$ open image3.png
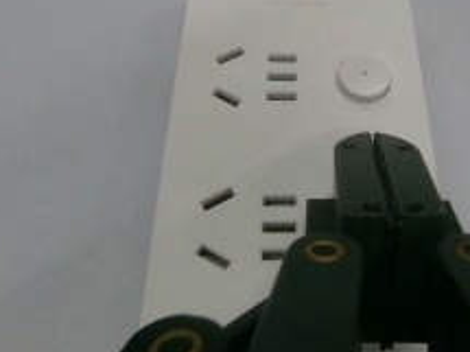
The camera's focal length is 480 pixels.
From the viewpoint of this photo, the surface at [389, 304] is 77 millimeters away.
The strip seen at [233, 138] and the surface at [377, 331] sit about 60 millimeters from each other.
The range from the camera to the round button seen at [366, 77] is 122 millimeters.
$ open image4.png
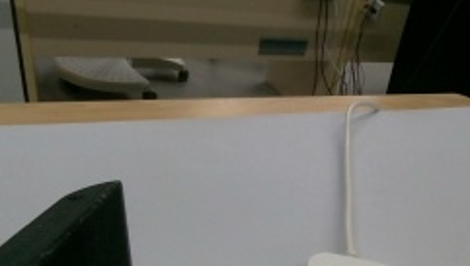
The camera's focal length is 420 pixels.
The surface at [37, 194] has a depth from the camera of 339 millimeters.
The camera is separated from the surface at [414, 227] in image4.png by 356 millimeters.
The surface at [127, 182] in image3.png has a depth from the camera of 151 millimeters.
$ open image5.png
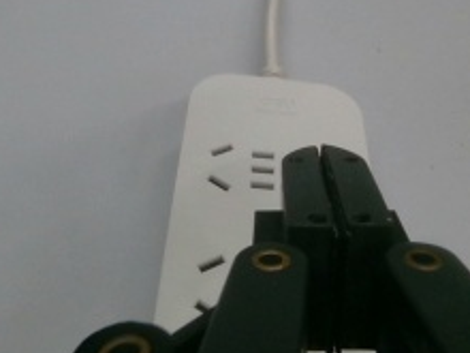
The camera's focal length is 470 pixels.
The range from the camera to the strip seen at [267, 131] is 167 millimeters.
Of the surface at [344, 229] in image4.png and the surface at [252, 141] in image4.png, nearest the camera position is the surface at [344, 229] in image4.png.
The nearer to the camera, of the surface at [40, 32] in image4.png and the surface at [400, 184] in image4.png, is the surface at [400, 184] in image4.png.
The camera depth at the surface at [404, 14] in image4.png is 1735 millimeters.
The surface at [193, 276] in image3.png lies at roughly 106 millimeters from the camera.
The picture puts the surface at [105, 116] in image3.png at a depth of 162 millimeters.
